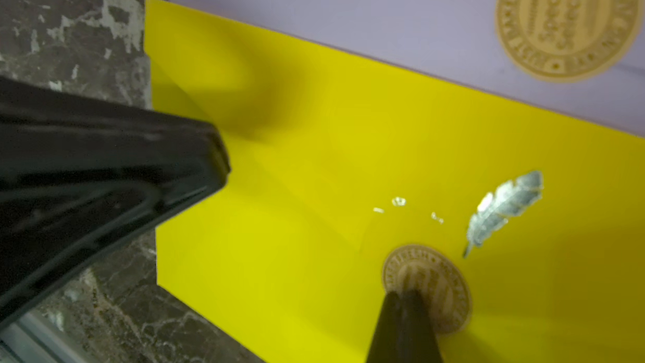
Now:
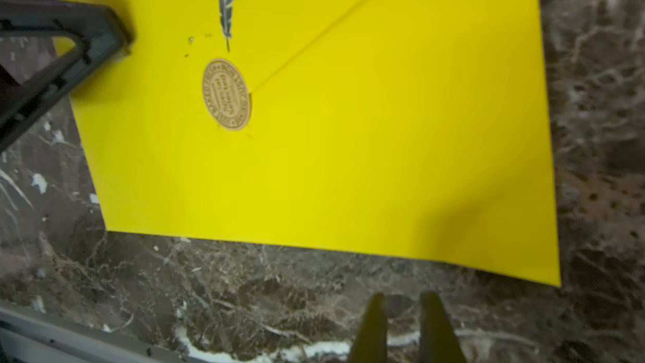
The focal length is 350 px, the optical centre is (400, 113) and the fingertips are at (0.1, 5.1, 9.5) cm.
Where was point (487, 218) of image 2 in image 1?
out of view
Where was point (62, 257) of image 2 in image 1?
[109, 300]
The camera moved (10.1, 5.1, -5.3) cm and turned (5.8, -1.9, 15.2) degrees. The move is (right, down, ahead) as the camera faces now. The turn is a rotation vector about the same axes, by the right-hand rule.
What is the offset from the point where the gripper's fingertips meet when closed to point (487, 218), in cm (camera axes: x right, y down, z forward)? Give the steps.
In image 1: out of view, so can't triangulate
Estimated depth ≈ 10.2 cm
Right of the camera ≈ 2.6 cm
Down from the camera ≈ 2.9 cm
Offset = (right, down, depth) − fingertips = (2.6, 2.9, 10.2) − (0.1, 5.1, 9.5) = (2.5, -2.2, 0.7) cm
Would the fingertips close on that exact spot? no
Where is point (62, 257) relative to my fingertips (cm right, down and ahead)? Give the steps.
In image 1: (109, 300)
Lens distortion: small
Without the rotation = (109, 300) rotated by (-5.8, 1.9, -15.2) degrees = (174, 416)
Disparity in y = 416 − 257 = 159 px
Pixels from centre = 416 − 113 = 303 px
Depth = (focal length × move down − pixels from centre × move ahead) ÷ disparity = (350 × 5.1 − 303 × (-5.3)) ÷ 159 = (1785 − (-1605.9)) ÷ 159 = 3390.9 ÷ 159 = 21.3 cm
Right of the camera ≈ -20.6 cm
Down from the camera ≈ 8.2 cm
Offset = (right, down, depth) − fingertips = (-20.6, 8.2, 21.3) − (0.1, 5.1, 9.5) = (-20.7, 3.1, 11.8) cm
Would the fingertips close on that exact spot? no
